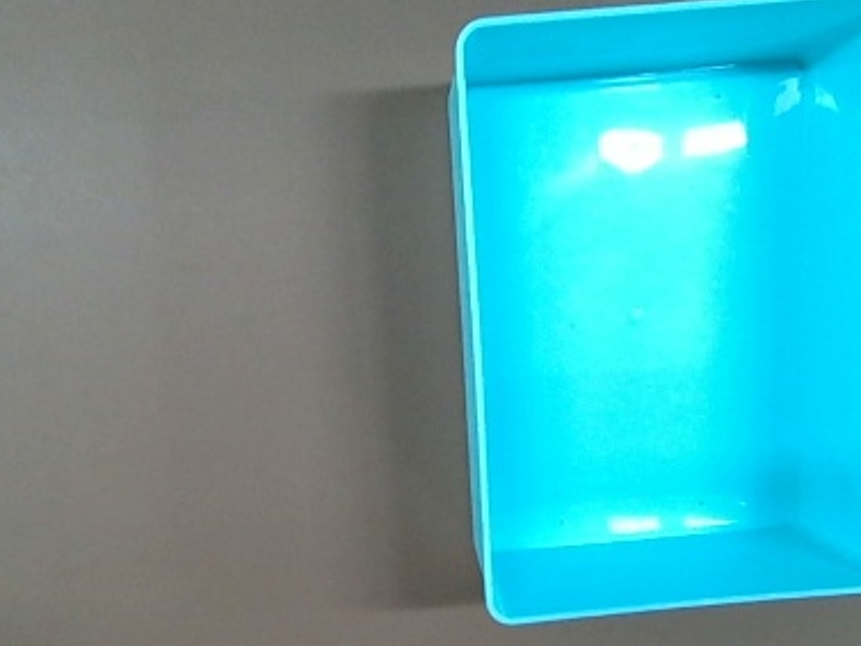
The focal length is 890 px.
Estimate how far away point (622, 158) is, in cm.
54.6
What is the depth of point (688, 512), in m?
0.59
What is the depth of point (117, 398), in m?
0.57
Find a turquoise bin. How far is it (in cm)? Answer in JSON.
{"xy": [690, 179], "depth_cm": 54.9}
